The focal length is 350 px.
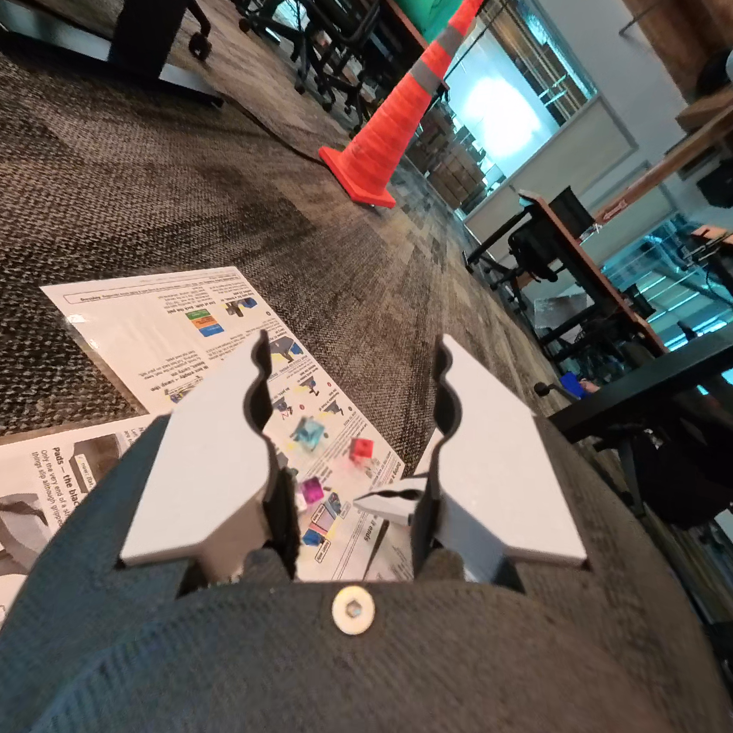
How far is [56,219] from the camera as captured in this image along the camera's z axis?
1.267ft

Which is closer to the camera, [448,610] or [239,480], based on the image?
[448,610]

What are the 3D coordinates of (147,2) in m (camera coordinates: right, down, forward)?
(-0.396, -0.655, 0.628)

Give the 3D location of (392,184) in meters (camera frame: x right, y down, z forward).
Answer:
(0.190, -1.395, 2.703)

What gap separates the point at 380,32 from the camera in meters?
2.501

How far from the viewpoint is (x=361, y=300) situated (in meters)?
0.875

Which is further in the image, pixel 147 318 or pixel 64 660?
pixel 147 318

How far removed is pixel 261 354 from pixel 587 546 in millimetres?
100

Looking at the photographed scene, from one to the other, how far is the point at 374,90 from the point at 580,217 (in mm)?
2217

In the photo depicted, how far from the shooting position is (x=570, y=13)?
186.90 inches

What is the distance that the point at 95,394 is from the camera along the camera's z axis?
30.8cm

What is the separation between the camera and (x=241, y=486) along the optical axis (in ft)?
0.234

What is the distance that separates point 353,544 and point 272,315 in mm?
360

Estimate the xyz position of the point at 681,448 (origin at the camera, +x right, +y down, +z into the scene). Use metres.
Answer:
(1.200, 0.312, 1.377)

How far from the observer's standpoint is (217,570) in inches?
2.44

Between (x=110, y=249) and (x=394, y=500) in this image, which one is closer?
(x=394, y=500)

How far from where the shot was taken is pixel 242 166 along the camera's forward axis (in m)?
0.848

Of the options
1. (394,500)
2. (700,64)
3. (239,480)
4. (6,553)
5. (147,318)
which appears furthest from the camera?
(700,64)

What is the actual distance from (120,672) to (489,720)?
1.79 inches

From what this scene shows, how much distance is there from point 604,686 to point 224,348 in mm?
466

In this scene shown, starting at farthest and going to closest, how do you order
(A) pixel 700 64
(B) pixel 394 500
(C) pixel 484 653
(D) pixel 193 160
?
(A) pixel 700 64
(D) pixel 193 160
(B) pixel 394 500
(C) pixel 484 653

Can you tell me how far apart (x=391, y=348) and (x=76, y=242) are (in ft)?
1.963

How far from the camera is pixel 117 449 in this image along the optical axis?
0.295 metres
